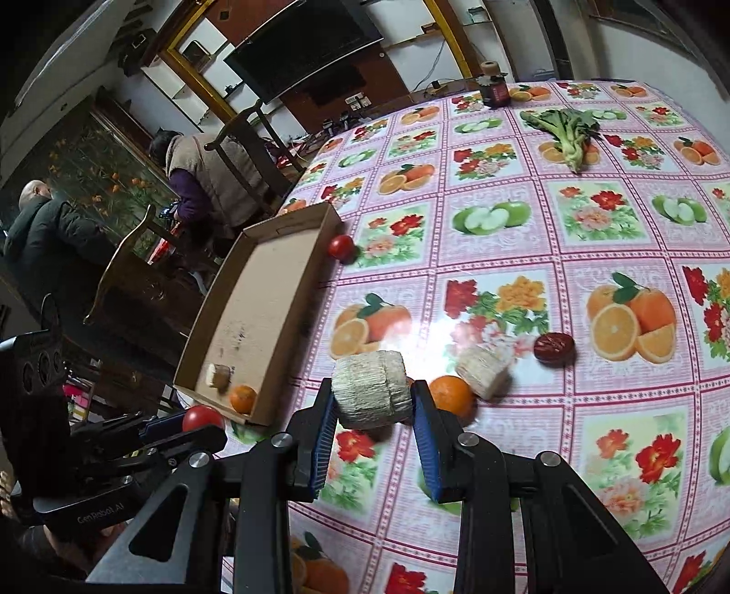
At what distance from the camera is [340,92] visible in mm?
1914

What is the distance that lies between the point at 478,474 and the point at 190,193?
147.8 centimetres

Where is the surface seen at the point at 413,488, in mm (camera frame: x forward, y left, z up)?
(180, -30, -130)

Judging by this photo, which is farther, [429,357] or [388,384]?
[429,357]

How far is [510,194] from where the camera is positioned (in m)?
0.269

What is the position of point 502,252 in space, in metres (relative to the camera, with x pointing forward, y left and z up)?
(0.241, -0.123, 0.058)

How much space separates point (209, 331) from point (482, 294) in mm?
402

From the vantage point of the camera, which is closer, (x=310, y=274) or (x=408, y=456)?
(x=408, y=456)

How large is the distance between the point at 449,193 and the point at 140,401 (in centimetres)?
235.1

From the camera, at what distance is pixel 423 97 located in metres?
1.662

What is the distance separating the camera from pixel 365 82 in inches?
70.81

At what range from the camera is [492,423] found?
0.582 ft

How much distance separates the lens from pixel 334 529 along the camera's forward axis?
0.186 metres

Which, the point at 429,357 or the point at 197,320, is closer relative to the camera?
the point at 429,357

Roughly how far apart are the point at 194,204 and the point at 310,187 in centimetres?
99.5

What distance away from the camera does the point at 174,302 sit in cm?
79.5

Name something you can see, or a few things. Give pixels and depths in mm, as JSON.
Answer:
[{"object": "date", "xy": [553, 348], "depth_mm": 164}, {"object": "dark jar", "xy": [495, 89], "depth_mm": 351}]

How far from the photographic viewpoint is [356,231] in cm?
36.8
